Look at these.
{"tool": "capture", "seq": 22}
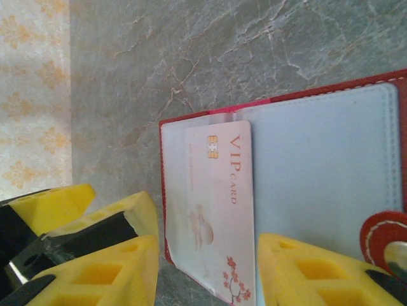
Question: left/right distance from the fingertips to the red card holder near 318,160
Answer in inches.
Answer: Right 1.5 inches

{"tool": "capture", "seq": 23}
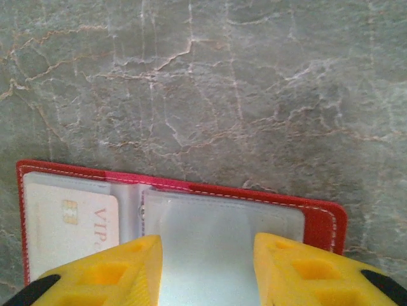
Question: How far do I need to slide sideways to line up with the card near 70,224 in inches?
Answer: Left 2.6 inches

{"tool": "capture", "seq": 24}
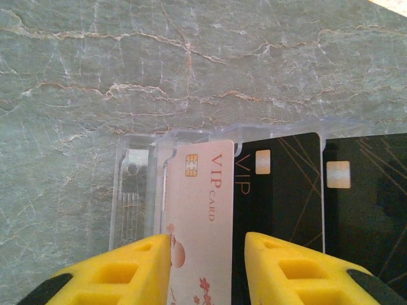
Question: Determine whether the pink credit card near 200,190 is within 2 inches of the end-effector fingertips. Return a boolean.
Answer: True

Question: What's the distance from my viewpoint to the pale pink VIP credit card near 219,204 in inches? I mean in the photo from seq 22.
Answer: 5.0 inches

